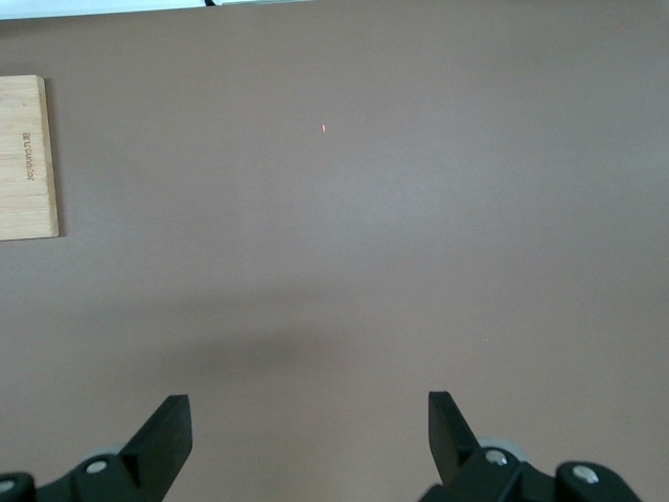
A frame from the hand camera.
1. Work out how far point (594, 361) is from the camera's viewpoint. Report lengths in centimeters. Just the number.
63.5
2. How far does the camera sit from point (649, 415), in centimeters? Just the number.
64.1
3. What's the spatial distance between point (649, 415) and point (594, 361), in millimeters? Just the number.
128
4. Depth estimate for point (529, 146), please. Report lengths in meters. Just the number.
0.617
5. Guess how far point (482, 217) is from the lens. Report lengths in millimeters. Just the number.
622
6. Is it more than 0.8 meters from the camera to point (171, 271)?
nope
